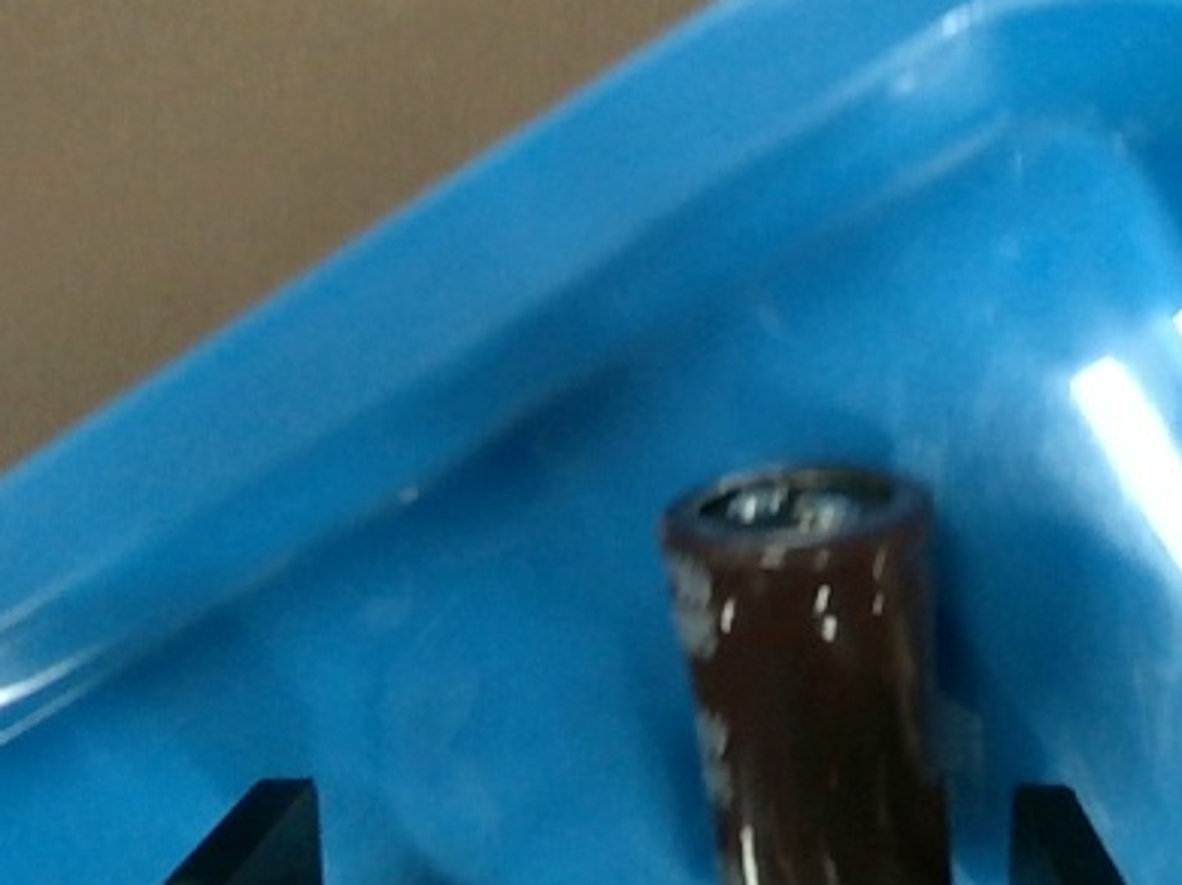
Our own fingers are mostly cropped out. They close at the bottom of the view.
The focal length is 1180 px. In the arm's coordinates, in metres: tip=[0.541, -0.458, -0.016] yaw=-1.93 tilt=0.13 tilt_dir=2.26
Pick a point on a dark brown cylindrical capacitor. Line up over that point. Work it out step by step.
Dark brown cylindrical capacitor: at (801, 574)
Spot straight below the gripper: (666, 848)
Offset right in the image ≈ 0.020 m
Offset up in the image ≈ 0.055 m
Image right, in the arm's axes = (cos(yaw), sin(yaw)) = (cos(-1.93), sin(-1.93)) = (-0.352, -0.936)
Image up, in the arm's axes = (-sin(yaw), cos(yaw)) = (0.936, -0.352)
Move = offset right · image right + offset up · image up = 0.020 · (-0.352, -0.936) + 0.055 · (0.936, -0.352) = (0.044, -0.038) m
Target = tip + move = (0.541, -0.458) + (0.044, -0.038) = (0.585, -0.496) m
Distance to move = √(0.044² + (-0.038)²) = 0.058 m
Lined up to begin with (within 0.02 m)? 0.058 ≥ 0.02, so no
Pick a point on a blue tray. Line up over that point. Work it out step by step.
Blue tray: at (1104, 192)
Spot straight below the gripper: (666, 848)
Offset right in the image ≈ 0.054 m
Offset up in the image ≈ 0.090 m
Image right, in the arm's axes = (cos(yaw), sin(yaw)) = (cos(-1.93), sin(-1.93)) = (-0.352, -0.936)
Image up, in the arm's axes = (-sin(yaw), cos(yaw)) = (0.936, -0.352)
Move = offset right · image right + offset up · image up = 0.054 · (-0.352, -0.936) + 0.090 · (0.936, -0.352) = (0.065, -0.082) m
Target = tip + move = (0.541, -0.458) + (0.065, -0.082) = (0.606, -0.540) m
Distance to move = √(0.065² + (-0.082)²) = 0.105 m
Lined up to begin with (within 0.02 m)? 0.105 ≥ 0.02, so no
